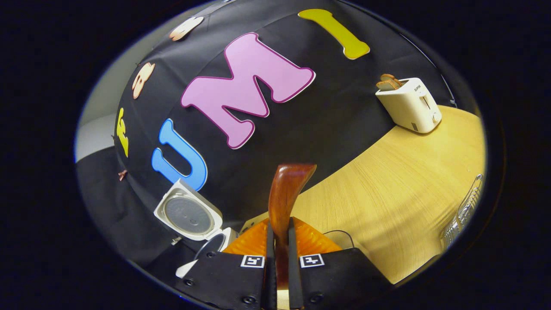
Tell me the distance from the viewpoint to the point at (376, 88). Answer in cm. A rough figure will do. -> approximately 32 cm
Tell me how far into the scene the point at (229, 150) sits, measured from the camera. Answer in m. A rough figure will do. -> approximately 0.43 m
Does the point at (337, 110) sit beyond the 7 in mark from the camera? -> yes
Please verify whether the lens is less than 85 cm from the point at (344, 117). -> yes
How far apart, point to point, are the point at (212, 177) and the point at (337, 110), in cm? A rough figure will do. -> approximately 51 cm
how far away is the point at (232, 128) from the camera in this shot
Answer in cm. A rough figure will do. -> approximately 40 cm
